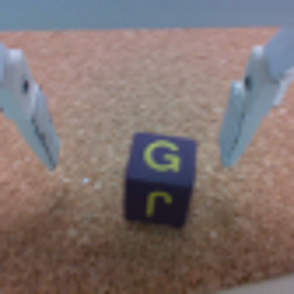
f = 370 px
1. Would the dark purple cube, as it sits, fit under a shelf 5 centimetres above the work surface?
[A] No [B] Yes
[B]
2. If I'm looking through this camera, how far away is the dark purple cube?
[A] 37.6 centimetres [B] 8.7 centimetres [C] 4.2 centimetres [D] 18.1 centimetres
[D]
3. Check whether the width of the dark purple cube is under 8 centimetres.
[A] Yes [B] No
[A]
